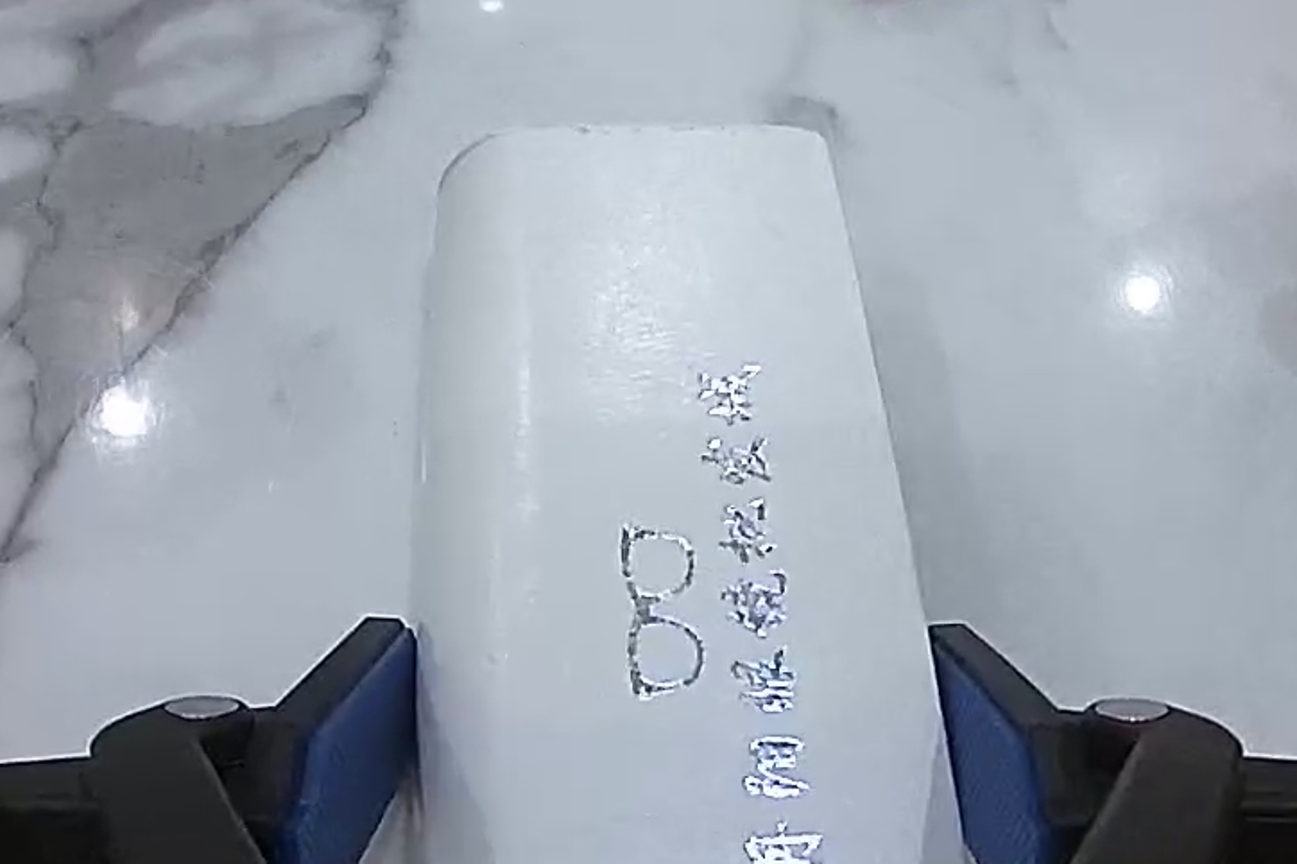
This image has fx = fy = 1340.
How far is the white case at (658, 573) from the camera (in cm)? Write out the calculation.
Physical size: about 5.3 cm
Edges: (412, 573), (916, 573)
Apparent size = 916 - 412 = 504 px
Depth = focal length * physical size / apparent size = 1340 * 5.3 / 504 = 14.1 cm
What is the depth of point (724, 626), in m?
0.132
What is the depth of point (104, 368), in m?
0.192
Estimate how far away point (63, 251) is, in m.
0.206
